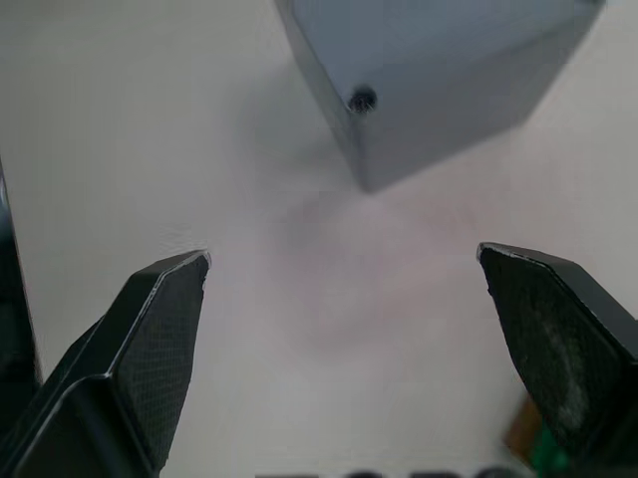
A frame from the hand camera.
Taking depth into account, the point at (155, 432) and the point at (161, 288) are 2.5 cm apart.
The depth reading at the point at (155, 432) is 6.7 cm.
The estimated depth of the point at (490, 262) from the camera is 9.4 cm.
